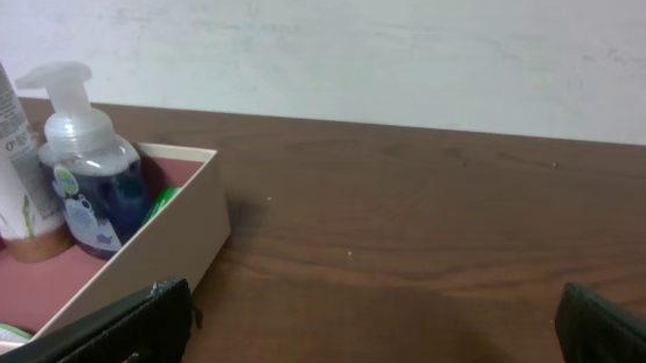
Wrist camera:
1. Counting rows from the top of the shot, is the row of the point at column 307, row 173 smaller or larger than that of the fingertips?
smaller
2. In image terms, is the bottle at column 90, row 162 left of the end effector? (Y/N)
Y
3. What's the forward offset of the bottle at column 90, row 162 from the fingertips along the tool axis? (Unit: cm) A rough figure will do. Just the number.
18
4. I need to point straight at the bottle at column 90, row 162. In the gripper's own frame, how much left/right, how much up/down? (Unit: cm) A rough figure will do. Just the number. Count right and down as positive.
[-20, 4]
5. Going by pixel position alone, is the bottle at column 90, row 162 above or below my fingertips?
above
